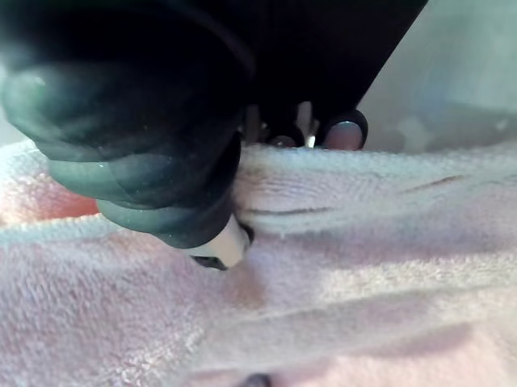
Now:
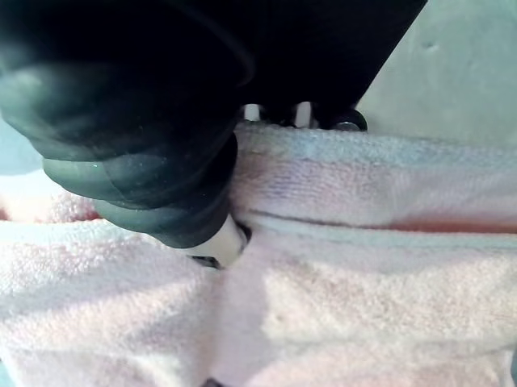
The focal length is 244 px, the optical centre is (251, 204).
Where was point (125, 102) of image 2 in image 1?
on the gripper
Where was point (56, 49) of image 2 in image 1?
on the gripper
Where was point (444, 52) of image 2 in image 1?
out of view
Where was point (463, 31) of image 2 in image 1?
out of view
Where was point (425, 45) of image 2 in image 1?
out of view
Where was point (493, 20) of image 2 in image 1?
out of view
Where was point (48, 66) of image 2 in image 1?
on the gripper
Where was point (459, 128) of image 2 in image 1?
out of view
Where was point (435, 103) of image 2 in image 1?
out of view
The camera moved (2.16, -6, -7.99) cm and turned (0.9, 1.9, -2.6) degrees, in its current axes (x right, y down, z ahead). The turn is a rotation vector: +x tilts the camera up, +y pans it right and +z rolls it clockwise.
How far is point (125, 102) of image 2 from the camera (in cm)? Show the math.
Same point in image 1: it moves with the camera, so can't triangulate
Depth by eye ≈ 4.7 cm
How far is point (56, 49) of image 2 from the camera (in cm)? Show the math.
Same point in image 1: it moves with the camera, so can't triangulate
Depth by eye ≈ 3.8 cm
